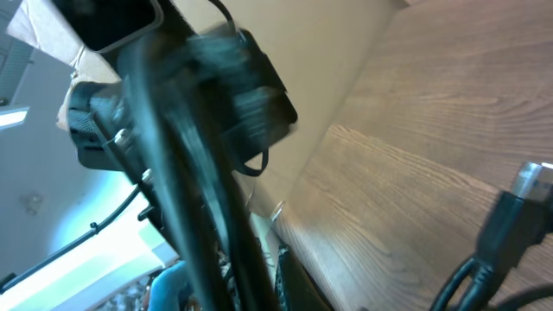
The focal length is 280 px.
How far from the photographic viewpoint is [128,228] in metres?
0.244

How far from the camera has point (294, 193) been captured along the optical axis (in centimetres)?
89.0

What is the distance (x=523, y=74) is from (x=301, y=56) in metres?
0.531

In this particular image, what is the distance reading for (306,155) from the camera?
2.960 ft

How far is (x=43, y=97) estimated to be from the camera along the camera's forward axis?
318.2 cm

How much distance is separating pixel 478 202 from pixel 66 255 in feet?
1.558

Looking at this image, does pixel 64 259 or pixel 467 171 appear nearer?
pixel 64 259

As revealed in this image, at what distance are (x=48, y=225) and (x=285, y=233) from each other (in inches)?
152.28

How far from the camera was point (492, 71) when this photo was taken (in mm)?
439

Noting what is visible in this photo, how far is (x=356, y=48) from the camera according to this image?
847 mm

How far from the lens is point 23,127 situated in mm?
3198

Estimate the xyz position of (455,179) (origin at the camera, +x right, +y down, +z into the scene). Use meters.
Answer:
(0.269, 0.038, 0.413)

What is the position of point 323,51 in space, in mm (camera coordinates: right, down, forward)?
(146, -303, 827)

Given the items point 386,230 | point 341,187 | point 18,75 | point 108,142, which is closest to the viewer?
point 108,142

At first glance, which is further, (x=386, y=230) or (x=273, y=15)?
(x=273, y=15)

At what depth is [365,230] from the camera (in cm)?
53.1

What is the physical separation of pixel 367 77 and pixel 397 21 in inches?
7.15

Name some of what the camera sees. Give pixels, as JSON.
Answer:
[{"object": "silver-tipped plug", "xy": [527, 187]}]
